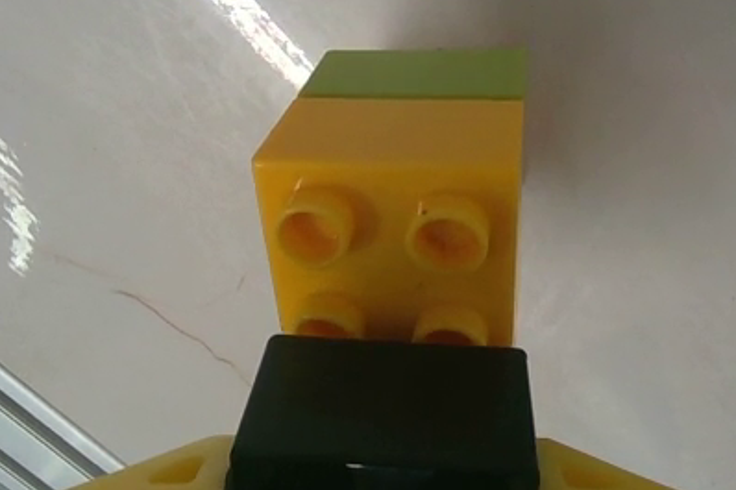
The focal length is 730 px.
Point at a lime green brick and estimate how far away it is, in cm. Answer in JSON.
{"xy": [346, 73], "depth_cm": 10.8}
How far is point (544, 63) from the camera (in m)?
0.151
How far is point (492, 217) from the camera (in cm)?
8.5
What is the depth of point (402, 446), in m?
0.077
